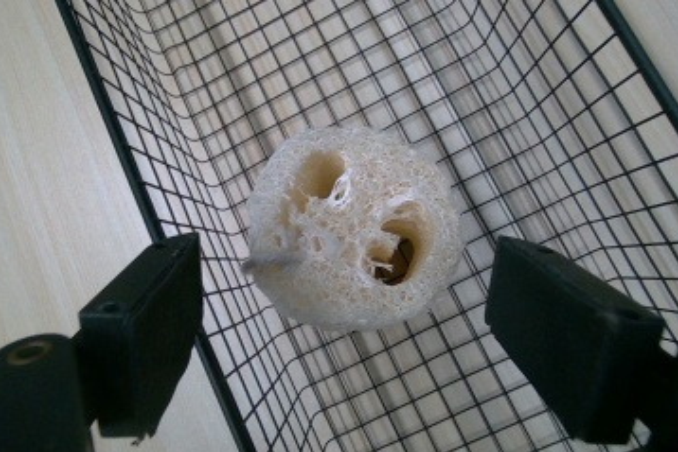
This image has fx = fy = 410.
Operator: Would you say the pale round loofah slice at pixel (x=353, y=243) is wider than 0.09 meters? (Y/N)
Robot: N
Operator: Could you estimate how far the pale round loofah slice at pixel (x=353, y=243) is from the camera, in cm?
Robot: 11.2 centimeters
